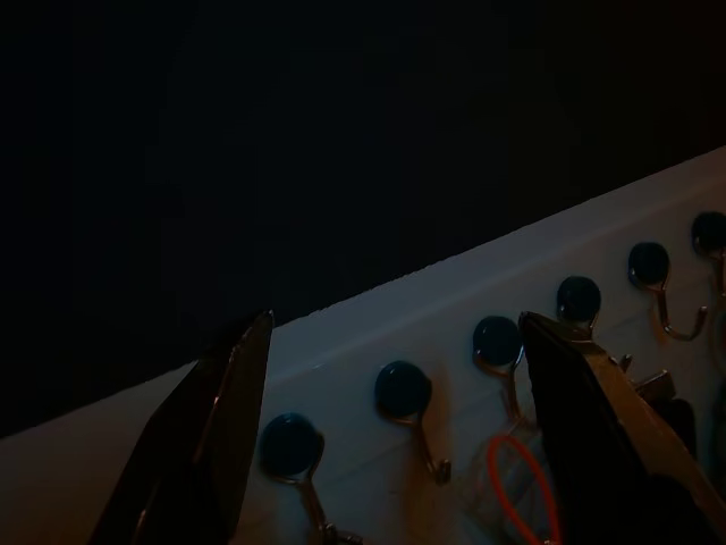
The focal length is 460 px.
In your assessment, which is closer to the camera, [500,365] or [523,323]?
[523,323]

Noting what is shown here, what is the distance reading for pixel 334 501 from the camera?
143 millimetres

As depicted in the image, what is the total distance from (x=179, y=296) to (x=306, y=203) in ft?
0.168

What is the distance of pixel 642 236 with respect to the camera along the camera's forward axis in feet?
0.666

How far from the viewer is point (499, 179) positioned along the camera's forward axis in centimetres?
18.4

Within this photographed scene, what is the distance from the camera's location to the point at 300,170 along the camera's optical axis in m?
0.156

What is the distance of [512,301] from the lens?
0.176 metres

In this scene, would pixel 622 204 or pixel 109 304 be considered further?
pixel 622 204

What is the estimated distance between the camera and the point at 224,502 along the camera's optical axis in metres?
0.076

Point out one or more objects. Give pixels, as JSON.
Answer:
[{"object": "orange ring", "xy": [517, 500]}]

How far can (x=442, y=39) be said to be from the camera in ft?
0.591

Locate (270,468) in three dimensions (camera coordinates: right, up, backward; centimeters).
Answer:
(-2.8, -6.0, -13.7)

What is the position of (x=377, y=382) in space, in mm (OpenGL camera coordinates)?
(5, -37, -152)

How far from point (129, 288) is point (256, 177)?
0.172 feet

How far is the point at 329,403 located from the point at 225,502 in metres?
0.071

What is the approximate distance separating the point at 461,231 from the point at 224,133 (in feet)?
0.303

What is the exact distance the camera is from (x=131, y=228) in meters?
0.135
